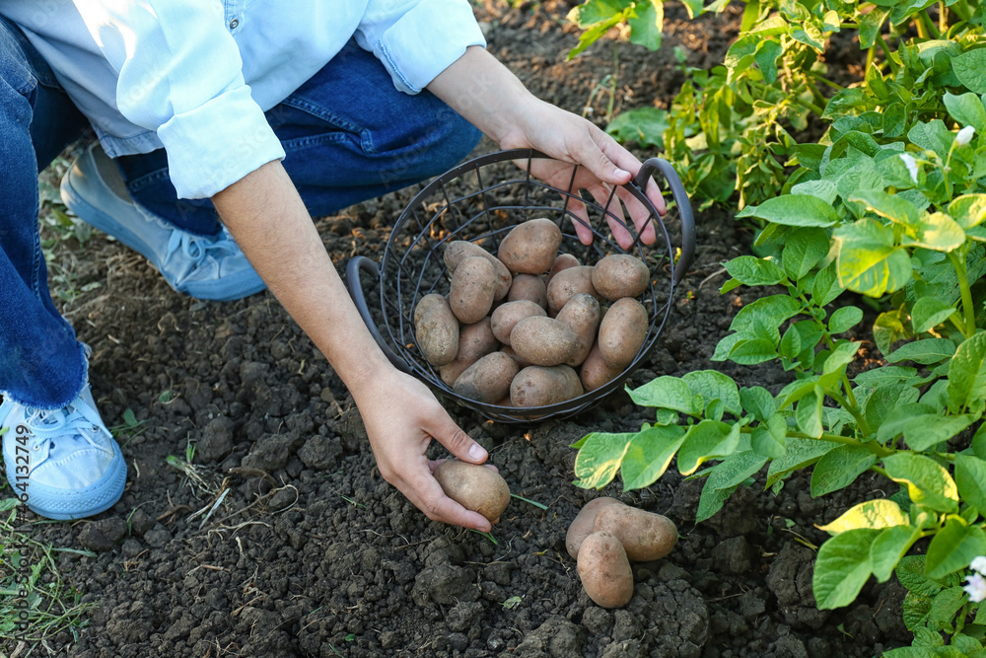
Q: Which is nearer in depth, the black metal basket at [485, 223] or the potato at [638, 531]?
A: the potato
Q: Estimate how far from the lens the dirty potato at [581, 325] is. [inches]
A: The dirty potato at [581, 325] sits about 48 inches away.
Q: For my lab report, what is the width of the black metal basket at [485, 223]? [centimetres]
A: 31 centimetres
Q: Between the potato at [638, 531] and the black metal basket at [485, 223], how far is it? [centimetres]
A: About 52 centimetres, straight-line.
